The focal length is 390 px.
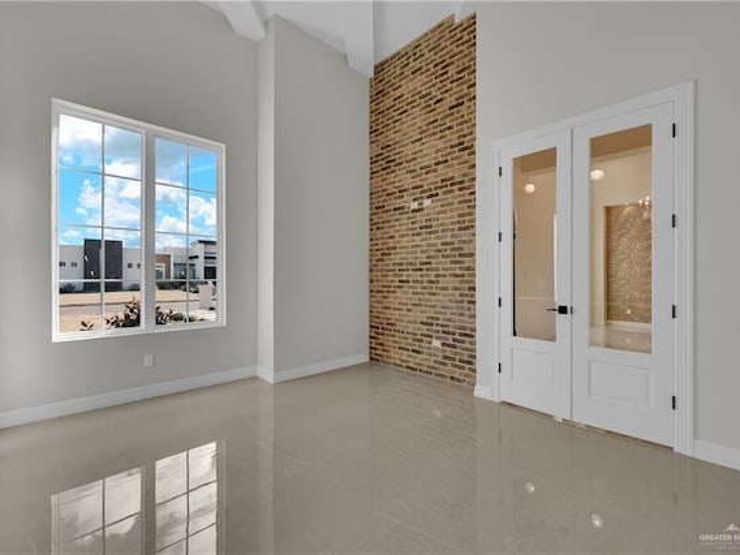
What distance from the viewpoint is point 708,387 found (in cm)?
277

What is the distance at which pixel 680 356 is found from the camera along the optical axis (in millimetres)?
2865

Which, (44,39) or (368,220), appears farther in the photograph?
(368,220)

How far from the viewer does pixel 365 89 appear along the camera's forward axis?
5618 millimetres

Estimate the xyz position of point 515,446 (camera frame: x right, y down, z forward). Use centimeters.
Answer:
(108, 125, 294)

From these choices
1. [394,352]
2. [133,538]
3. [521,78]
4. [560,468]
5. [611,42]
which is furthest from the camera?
[394,352]

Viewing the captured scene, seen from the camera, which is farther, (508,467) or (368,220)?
(368,220)

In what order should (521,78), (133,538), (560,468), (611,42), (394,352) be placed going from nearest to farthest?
(133,538), (560,468), (611,42), (521,78), (394,352)

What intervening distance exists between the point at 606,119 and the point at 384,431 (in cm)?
311

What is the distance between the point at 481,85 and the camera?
4.14m

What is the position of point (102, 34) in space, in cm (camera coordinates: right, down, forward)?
(-255, -231, 362)

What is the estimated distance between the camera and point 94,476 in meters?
2.41

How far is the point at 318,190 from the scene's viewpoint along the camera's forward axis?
5.02 m

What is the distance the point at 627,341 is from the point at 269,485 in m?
2.88

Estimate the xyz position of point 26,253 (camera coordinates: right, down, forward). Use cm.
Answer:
(-293, -21, 322)

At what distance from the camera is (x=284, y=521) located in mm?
2003

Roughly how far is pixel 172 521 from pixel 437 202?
3.98 m

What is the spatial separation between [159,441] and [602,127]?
431cm

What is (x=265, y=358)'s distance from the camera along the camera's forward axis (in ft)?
15.4

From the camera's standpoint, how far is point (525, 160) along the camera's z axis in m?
3.78

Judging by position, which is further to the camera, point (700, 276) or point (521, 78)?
point (521, 78)

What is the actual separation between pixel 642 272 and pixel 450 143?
2.45 m

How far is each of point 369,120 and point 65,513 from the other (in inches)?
209
